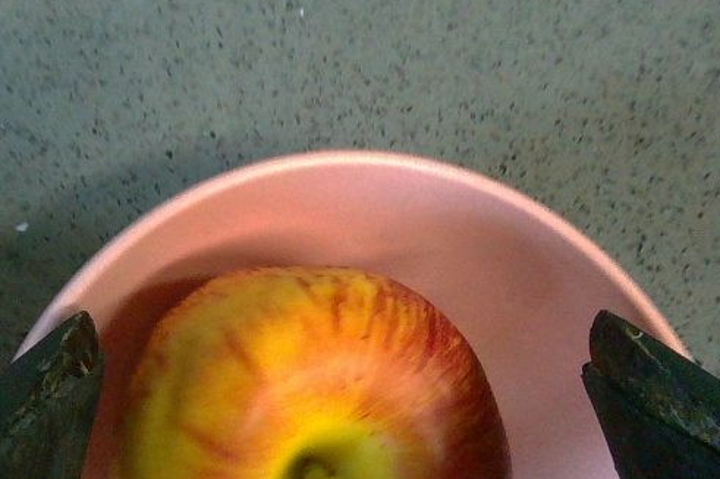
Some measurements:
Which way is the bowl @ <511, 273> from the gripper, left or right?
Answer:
right
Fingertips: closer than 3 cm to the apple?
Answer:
yes
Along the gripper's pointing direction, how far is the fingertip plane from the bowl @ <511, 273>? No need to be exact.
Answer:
approximately 2 cm
